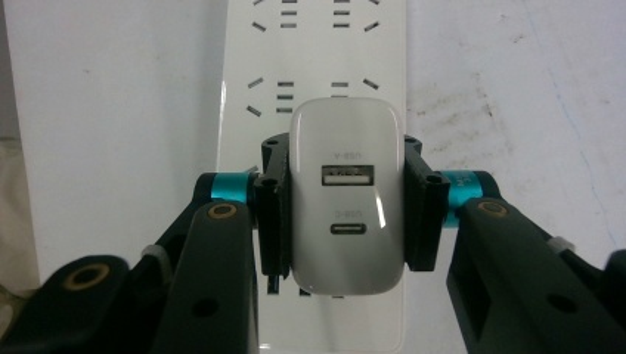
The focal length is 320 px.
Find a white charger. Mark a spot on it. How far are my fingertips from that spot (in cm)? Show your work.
Where the fingertips would meet: at (338, 195), depth ≈ 11.2 cm
White charger: at (346, 137), depth ≈ 9.4 cm
Ahead = object depth - fingertip depth = 9.4 - 11.2 = -1.8 cm
Right of the fingertips ≈ 0.1 cm
Down from the fingertips ≈ -1.8 cm
Total distance = √(ahead² + right² + down²) = √((-1.8)² + 0.1² + (-1.8)²) = 2.5 cm
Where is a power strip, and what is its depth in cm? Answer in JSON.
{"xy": [313, 49], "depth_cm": 15.1}
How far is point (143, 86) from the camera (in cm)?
18.6
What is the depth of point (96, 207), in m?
0.18
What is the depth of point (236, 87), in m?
0.15
